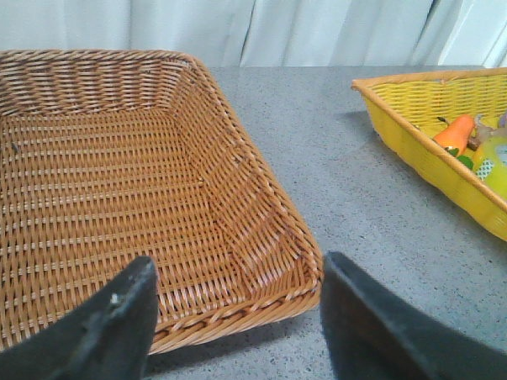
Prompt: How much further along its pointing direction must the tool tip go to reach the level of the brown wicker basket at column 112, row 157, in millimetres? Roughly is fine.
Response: Around 280mm to go.

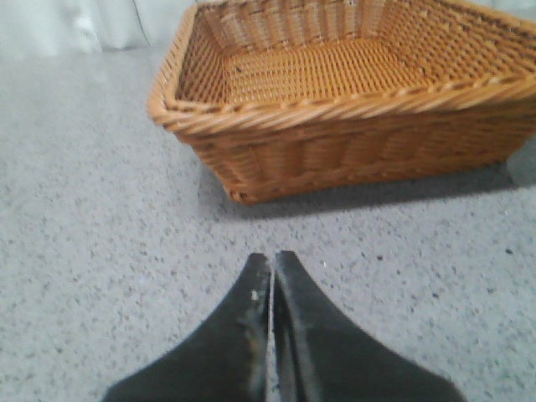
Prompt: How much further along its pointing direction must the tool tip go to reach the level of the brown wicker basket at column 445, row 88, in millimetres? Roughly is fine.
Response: Around 93mm to go.

